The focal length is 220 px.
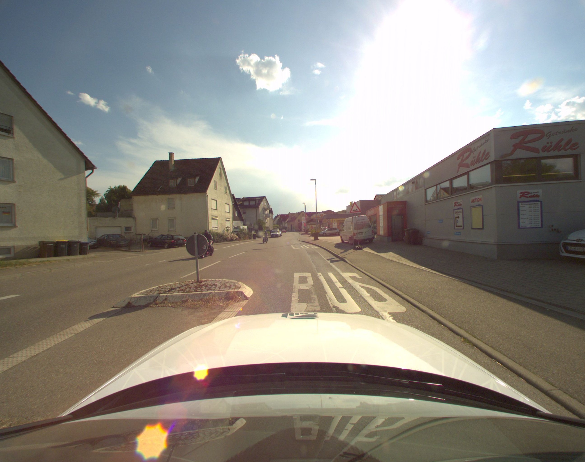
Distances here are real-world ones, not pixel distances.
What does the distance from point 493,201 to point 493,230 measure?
41.9 inches

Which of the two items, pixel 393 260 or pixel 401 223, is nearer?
pixel 393 260

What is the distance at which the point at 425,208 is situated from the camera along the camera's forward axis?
13787mm

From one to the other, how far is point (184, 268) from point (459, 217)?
12.6 m

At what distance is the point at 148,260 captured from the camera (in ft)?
40.2

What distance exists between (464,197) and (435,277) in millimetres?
5671

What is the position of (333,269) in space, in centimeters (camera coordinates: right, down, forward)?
(142, 153, 847)

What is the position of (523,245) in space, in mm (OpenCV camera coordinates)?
(8055, 553, 7772)

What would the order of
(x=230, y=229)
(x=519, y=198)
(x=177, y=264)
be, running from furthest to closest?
(x=230, y=229)
(x=177, y=264)
(x=519, y=198)

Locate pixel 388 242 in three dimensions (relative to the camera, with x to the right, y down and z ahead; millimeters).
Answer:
(7092, 957, 16847)

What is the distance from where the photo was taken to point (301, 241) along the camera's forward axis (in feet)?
95.0

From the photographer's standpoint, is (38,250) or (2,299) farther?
(38,250)

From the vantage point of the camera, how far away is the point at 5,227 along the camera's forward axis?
12849mm

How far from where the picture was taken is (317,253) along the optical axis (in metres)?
14.3

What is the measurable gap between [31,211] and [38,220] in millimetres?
623

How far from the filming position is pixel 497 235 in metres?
7.95

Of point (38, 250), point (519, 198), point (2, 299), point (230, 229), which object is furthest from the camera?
point (230, 229)

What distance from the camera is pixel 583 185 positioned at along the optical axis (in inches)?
297

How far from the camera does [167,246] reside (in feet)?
75.1

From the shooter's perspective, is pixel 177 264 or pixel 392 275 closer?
pixel 392 275

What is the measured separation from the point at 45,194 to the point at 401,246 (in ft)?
77.2

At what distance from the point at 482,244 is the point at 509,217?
127cm

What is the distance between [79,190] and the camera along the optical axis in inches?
635
